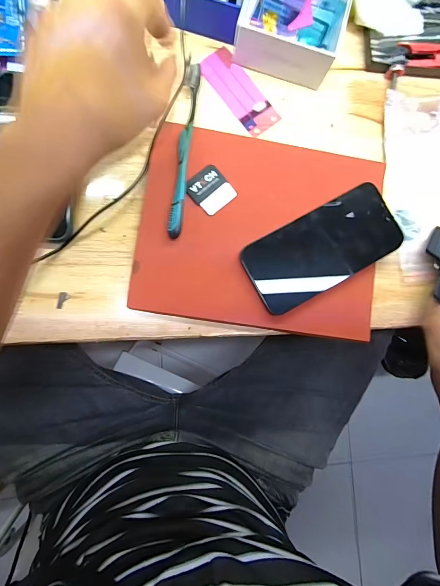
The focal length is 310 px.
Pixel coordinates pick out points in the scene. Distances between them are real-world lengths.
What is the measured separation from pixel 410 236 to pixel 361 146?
11.2cm

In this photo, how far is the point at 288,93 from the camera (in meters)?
0.348

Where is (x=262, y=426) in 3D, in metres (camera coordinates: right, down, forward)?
(0.063, 0.196, 0.462)

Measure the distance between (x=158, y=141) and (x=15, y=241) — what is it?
196mm

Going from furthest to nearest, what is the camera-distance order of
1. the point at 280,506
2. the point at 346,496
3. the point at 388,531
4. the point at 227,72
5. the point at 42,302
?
the point at 346,496
the point at 388,531
the point at 280,506
the point at 227,72
the point at 42,302

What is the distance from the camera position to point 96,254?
31.2 centimetres

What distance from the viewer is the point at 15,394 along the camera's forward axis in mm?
419

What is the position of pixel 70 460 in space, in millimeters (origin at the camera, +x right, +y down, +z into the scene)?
(-203, 227, 426)

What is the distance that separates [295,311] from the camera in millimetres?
317

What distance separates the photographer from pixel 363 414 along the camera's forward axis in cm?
96.4

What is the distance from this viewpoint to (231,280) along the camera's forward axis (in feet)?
1.005

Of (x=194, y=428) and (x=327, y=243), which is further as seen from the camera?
(x=194, y=428)

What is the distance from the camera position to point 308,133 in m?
0.346

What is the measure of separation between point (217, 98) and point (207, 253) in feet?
0.562

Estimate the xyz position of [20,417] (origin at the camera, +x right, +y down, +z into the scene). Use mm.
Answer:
(-266, 166, 419)

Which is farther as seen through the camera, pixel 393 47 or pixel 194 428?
pixel 194 428

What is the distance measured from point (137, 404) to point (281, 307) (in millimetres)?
282

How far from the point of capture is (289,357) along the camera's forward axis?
0.481 m

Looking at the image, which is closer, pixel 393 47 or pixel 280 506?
pixel 393 47

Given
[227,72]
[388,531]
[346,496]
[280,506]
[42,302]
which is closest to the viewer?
[42,302]

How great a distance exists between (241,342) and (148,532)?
0.724 meters

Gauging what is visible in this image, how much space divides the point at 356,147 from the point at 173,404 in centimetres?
43.1

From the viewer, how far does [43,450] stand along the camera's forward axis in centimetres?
42.0
